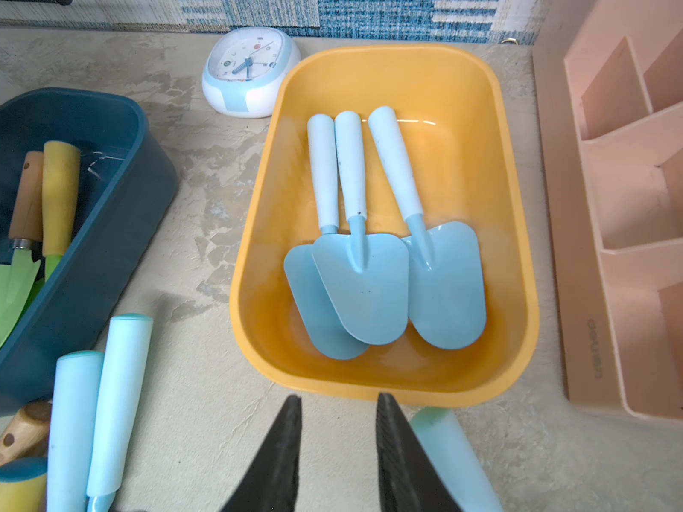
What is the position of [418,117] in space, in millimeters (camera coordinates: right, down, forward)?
(75, -125, 279)

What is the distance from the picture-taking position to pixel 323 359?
20.6 cm

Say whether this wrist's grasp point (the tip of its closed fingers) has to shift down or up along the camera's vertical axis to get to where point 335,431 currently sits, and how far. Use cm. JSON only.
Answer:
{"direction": "down", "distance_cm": 5.9}

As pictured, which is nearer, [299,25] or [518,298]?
[518,298]

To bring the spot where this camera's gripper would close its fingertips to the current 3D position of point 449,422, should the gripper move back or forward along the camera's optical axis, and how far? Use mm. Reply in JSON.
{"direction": "forward", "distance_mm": 48}

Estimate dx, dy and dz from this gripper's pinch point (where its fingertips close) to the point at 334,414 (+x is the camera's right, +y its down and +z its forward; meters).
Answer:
(-0.004, 0.050, 0.101)

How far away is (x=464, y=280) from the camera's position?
19.8cm

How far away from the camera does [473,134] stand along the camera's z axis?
240 mm

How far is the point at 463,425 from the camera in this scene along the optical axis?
0.188 metres

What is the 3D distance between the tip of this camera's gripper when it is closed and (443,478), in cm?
8.2

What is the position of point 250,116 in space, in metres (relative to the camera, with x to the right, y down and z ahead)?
(-0.095, -0.136, 0.299)

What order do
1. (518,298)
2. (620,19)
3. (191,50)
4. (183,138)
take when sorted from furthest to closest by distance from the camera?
(191,50)
(183,138)
(620,19)
(518,298)

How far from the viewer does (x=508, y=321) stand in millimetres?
162

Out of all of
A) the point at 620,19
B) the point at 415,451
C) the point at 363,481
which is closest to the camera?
the point at 415,451

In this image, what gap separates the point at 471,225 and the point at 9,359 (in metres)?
0.315

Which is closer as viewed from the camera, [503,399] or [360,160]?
[503,399]

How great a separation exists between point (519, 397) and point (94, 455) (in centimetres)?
27.8

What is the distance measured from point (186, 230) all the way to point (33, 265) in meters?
0.132

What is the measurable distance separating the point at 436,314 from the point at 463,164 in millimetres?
135

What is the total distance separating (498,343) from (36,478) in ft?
0.930

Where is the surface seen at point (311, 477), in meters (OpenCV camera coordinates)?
(-0.019, 0.131, 0.184)

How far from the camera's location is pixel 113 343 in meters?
0.197

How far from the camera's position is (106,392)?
0.191 m

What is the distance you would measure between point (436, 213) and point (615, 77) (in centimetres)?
15.9

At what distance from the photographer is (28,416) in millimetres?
185

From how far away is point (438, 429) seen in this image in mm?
142

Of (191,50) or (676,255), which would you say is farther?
(191,50)
